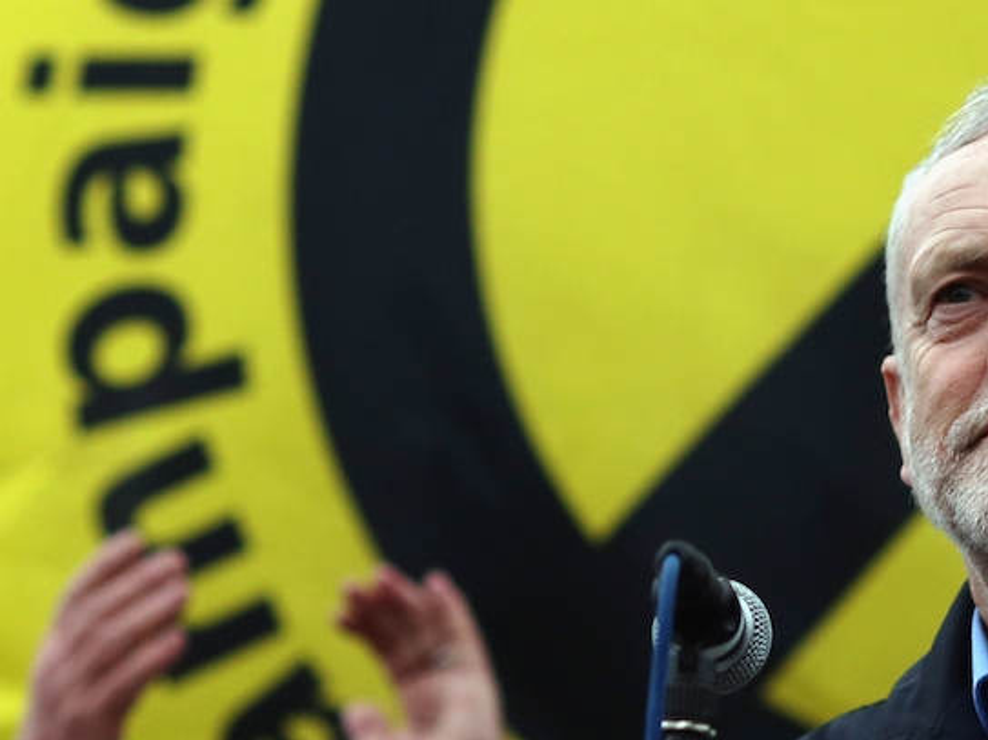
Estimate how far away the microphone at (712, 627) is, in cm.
377.5
